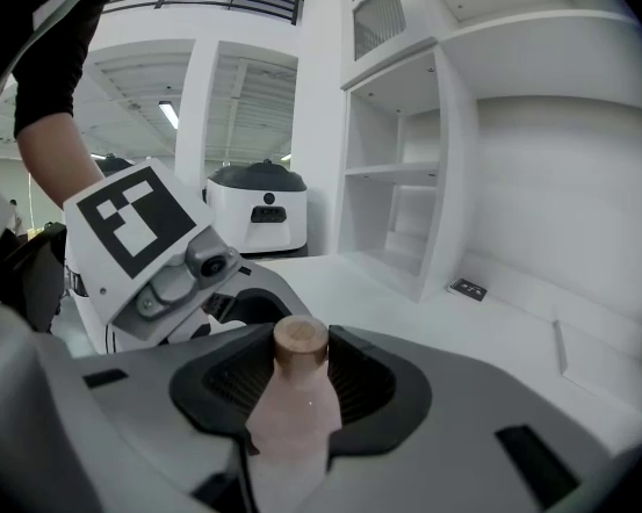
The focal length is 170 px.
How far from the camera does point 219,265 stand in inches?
4.04

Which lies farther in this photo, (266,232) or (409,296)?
(266,232)

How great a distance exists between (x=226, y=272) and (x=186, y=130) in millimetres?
1616

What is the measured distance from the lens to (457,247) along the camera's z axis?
0.369 meters

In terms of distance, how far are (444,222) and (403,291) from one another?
0.168 meters

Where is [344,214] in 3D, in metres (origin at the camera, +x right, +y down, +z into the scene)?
(0.068, -0.121, 0.495)

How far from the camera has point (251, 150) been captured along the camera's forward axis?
4.223 m

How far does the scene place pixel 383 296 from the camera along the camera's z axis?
1.151ft

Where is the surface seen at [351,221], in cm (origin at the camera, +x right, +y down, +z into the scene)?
(9.1, -10.5, 51.6)

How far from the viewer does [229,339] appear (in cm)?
7.4

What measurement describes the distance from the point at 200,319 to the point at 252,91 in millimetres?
3203

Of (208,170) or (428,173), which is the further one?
(208,170)

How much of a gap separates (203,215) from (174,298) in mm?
56

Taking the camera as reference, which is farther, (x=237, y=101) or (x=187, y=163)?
(x=237, y=101)

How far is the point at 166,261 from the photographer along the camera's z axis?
7.3 cm

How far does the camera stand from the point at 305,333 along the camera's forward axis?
97 mm

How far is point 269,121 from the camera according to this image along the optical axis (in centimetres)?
291.1
